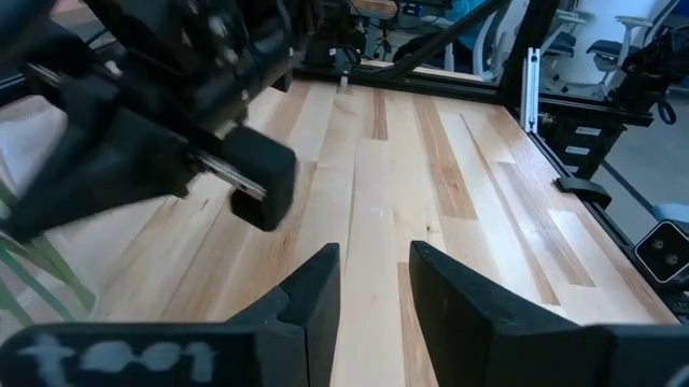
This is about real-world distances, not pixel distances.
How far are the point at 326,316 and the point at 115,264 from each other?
0.834 ft

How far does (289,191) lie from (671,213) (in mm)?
353

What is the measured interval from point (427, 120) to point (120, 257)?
1.481 ft

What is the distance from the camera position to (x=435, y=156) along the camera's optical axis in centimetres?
46.2

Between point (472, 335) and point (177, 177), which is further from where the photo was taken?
point (177, 177)

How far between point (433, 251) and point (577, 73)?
4226 mm

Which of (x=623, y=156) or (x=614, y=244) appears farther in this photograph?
(x=623, y=156)

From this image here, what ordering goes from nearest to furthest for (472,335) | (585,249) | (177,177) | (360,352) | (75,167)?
(472,335), (75,167), (177,177), (360,352), (585,249)

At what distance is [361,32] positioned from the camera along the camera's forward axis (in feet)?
2.111

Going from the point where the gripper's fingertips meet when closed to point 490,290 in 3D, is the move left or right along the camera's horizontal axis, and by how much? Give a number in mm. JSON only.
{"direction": "right", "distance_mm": 20}

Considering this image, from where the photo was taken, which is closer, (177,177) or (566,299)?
(177,177)

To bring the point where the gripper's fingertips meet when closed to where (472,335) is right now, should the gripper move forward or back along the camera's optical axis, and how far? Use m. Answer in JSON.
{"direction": "back", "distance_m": 0.043}

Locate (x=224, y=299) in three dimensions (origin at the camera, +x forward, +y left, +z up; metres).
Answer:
(0.248, 0.087, -0.073)

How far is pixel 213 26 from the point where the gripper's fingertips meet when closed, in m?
0.137

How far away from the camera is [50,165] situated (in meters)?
0.166

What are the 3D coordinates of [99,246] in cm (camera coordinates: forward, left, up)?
(27.2, 19.4, -3.9)

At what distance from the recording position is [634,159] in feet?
8.458

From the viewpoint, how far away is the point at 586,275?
312 millimetres

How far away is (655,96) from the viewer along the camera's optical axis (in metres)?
0.629

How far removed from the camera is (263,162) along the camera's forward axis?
0.169 metres

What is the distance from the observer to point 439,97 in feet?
2.145

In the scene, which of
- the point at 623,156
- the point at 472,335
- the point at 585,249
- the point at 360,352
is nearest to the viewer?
the point at 472,335

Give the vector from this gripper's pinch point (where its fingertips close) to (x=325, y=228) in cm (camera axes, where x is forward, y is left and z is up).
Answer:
(21.2, 2.9, -1.0)

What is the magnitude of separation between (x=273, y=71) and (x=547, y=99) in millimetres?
608

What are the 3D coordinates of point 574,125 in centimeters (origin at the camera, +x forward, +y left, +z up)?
(66.4, -43.7, 13.8)

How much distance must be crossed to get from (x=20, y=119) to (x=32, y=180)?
1.141 feet

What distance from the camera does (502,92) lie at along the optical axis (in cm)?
65.0
